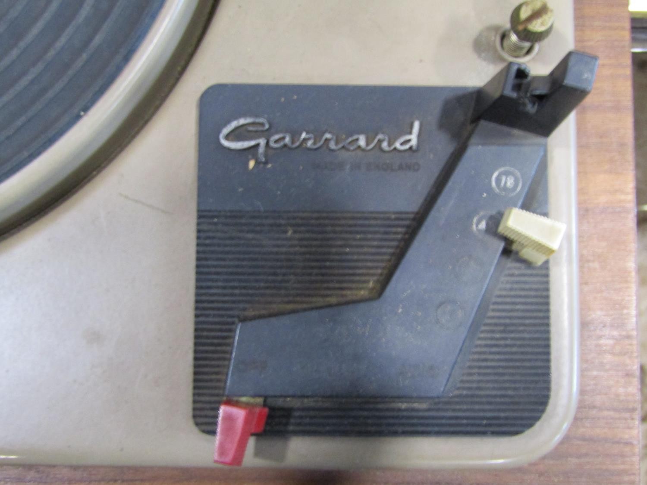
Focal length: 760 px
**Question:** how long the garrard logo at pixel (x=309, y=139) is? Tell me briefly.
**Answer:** That's around 2.3 in.

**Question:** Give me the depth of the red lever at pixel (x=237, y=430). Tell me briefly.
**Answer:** 8.0 in, roughly.

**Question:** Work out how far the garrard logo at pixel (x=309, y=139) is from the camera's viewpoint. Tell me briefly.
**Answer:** About 8.7 in.

